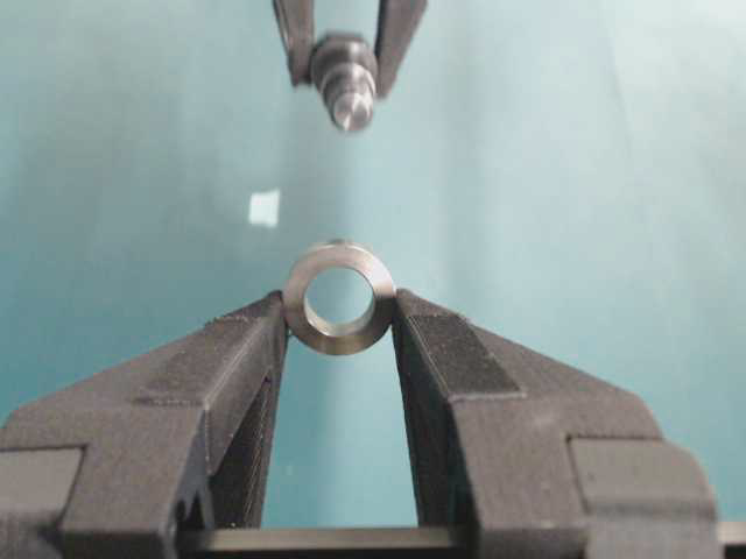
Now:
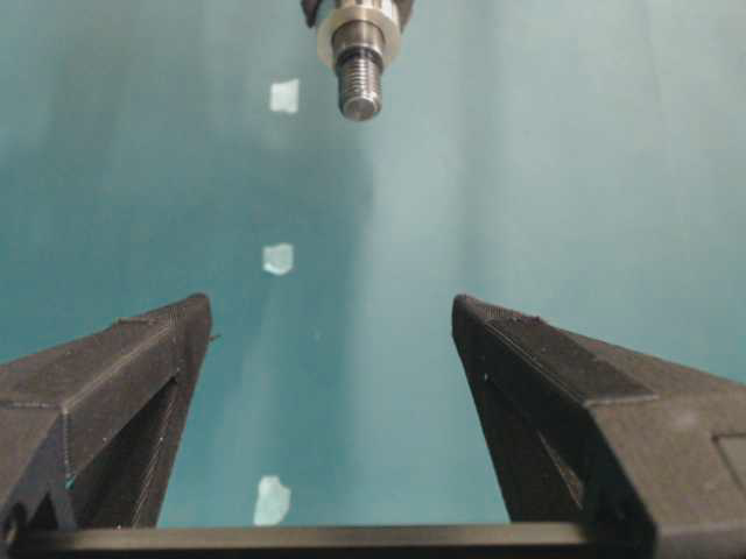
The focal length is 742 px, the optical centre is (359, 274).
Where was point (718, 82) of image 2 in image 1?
[702, 185]
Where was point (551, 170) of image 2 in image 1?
[538, 266]
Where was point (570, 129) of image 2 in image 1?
[556, 226]
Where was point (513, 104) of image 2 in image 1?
[497, 198]
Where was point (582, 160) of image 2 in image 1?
[569, 257]
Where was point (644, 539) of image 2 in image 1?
on the gripper
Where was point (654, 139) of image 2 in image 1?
[641, 238]
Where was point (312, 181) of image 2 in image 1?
[286, 267]
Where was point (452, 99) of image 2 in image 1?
[435, 190]
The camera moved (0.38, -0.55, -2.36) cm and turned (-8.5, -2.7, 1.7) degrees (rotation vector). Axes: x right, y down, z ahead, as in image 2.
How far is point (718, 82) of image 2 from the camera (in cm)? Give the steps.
Match in image 1: (702, 185)
Lens distortion: small
With the camera's turn undone = (702, 185) rotated by (8.5, 2.7, -1.7) degrees = (752, 55)
Shift in x = 752 - 718 = 34 px
Pixels from centre = 752 - 359 = 393 px
Depth = (focal length × move right - pixels from centre × move ahead) / shift = (742 × 0.38 - 393 × (-2.36)) / 34 = (281.96 - (-927.48)) / 34 = 1209.44 / 34 = 35.6 cm
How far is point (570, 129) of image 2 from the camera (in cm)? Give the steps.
Match in image 1: (556, 226)
Lens distortion: small
With the camera's turn undone = (556, 226) rotated by (8.5, 2.7, -1.7) degrees = (595, 105)
Shift in x = 595 - 570 = 25 px
Pixels from centre = 595 - 359 = 236 px
Depth = (focal length × move right - pixels from centre × move ahead) / shift = (742 × 0.38 - 236 × (-2.36)) / 25 = (281.96 - (-556.96)) / 25 = 838.92 / 25 = 33.6 cm
